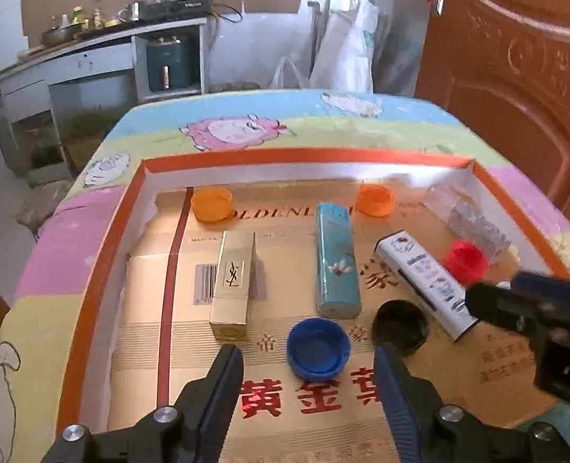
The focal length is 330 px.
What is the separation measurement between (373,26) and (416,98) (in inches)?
20.35

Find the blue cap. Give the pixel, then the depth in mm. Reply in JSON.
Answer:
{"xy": [318, 347], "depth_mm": 148}

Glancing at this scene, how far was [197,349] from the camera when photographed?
0.15 meters

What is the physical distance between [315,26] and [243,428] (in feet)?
6.80

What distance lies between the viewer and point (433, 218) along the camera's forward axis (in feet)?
0.80

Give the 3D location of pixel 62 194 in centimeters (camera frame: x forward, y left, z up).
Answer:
(96.4, 79.4, 15.5)

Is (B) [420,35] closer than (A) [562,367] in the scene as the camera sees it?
No

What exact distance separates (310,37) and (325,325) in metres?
2.01

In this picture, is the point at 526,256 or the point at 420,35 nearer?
the point at 526,256

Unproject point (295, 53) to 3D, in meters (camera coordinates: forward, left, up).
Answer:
(1.774, -0.041, 1.087)

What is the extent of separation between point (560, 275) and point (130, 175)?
377 mm

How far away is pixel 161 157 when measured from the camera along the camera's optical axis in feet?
0.80

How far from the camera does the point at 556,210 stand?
28.8 cm

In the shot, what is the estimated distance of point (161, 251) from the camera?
20.2 cm

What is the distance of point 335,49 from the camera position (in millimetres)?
1258

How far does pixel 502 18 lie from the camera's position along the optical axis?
20.40 inches

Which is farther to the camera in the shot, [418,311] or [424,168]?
[424,168]

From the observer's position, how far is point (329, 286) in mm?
168
